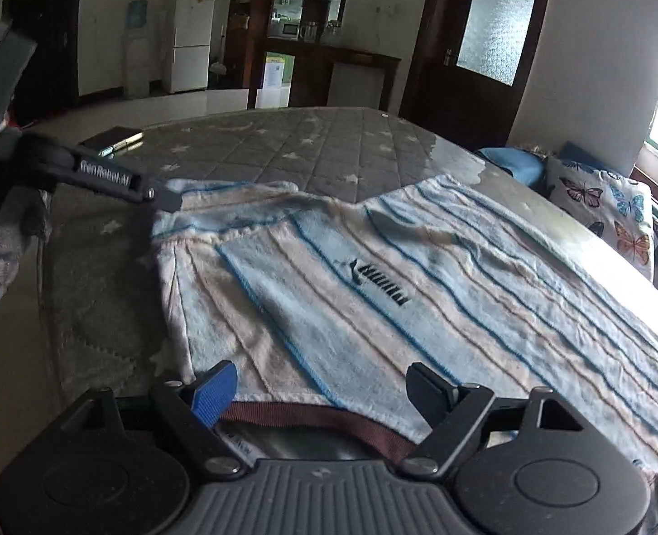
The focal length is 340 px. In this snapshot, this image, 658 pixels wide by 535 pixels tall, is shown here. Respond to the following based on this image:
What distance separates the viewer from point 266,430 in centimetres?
13.9

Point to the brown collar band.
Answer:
(321,419)

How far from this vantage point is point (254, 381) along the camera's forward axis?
6.14 inches

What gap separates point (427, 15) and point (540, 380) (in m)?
2.557

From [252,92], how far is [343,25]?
3.290 feet

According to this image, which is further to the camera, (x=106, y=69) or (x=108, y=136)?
(x=106, y=69)

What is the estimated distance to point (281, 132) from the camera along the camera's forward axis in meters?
0.473

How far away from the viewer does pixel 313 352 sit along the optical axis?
0.177m

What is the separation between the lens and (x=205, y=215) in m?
0.259

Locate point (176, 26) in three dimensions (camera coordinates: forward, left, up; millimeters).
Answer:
(2873, 1743, 2853)

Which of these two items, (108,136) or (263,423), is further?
(108,136)

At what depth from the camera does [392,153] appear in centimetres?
47.9

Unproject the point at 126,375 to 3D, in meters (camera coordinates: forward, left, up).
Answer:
(0.148, 0.107, -0.056)

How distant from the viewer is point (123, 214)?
10.01 inches

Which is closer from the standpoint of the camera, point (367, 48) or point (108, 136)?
point (108, 136)

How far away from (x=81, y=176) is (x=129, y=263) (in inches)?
3.09

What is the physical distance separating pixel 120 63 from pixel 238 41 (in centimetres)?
161.5

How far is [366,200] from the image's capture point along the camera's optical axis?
311 mm
